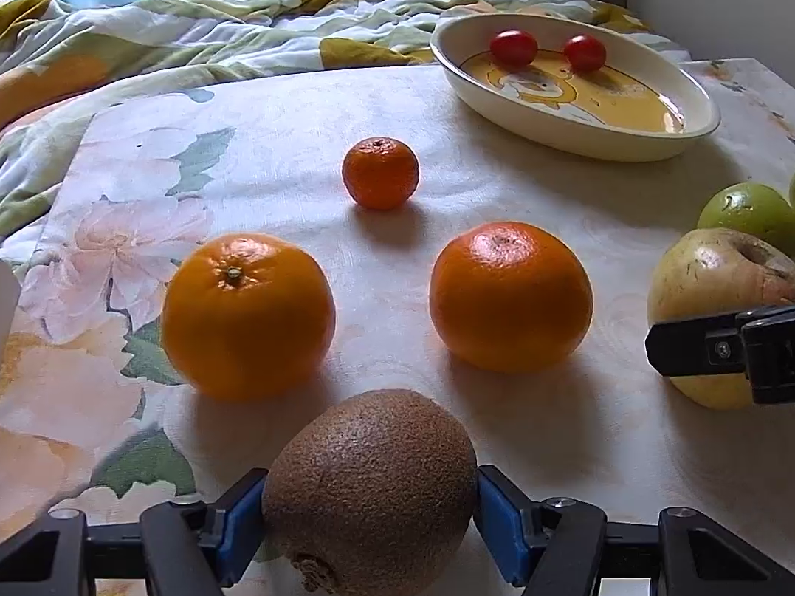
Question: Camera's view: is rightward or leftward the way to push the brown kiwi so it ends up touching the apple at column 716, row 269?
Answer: rightward

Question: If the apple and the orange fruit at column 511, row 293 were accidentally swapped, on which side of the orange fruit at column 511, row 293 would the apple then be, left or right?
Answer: left

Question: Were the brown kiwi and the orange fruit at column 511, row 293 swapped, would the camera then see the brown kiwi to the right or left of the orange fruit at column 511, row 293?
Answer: right

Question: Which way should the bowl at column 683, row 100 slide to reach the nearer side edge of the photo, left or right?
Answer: right

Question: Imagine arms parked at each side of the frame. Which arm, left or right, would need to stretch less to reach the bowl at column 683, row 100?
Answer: right

